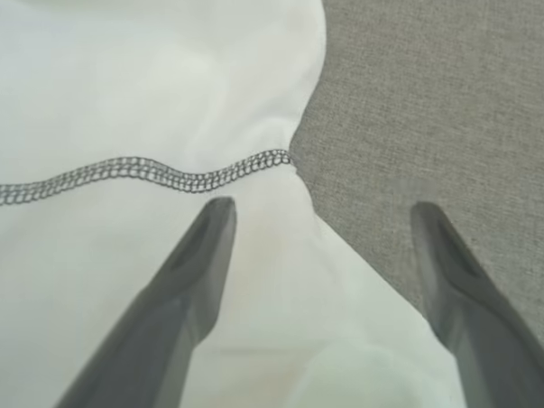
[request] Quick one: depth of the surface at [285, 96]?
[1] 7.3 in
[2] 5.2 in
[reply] 1
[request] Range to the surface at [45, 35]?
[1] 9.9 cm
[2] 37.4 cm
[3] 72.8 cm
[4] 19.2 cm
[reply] 4
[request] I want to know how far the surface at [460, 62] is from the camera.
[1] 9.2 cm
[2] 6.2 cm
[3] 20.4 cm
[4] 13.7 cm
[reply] 3
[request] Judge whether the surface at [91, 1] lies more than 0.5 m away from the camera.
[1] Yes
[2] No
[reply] 2
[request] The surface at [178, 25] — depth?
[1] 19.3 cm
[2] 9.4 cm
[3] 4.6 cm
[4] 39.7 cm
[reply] 1
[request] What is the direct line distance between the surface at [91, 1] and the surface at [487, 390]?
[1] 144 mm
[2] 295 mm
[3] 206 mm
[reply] 3
